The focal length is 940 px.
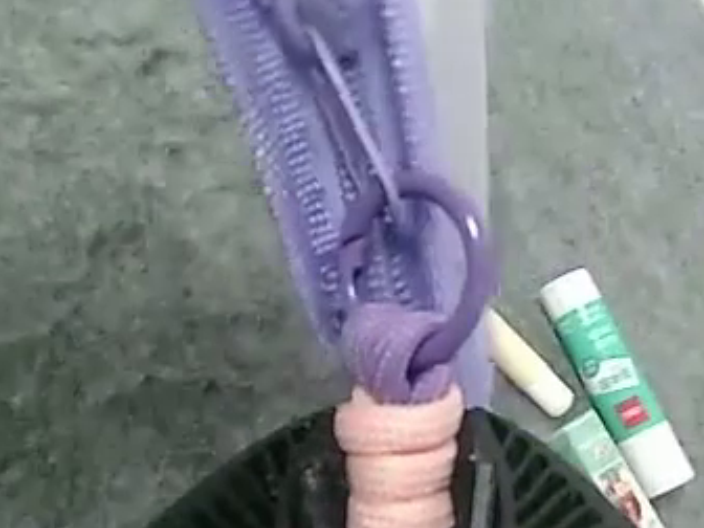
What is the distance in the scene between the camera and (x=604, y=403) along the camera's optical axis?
1.048 ft

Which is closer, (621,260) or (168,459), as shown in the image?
(168,459)

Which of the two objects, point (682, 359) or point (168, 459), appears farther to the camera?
point (682, 359)

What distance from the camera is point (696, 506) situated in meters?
0.326

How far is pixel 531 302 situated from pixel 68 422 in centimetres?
16.3

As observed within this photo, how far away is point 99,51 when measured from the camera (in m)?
0.308

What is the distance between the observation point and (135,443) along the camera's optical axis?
254 mm

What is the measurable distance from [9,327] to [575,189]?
8.65 inches

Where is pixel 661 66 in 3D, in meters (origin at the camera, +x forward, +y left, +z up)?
(0.446, -0.150, 0.097)

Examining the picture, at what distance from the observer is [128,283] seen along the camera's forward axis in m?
0.275

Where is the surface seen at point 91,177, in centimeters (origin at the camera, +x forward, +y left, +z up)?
(28.6, 7.5, 2.5)

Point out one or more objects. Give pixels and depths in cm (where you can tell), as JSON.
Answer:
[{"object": "pouch", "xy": [286, 82], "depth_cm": 13.2}, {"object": "purple ring", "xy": [482, 265]}]

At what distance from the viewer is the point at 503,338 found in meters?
0.313

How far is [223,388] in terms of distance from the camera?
0.892 ft

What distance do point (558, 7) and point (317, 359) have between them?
230 mm

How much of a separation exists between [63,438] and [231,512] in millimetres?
154

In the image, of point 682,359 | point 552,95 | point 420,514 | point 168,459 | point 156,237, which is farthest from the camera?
point 552,95

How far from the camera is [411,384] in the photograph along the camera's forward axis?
11.8cm
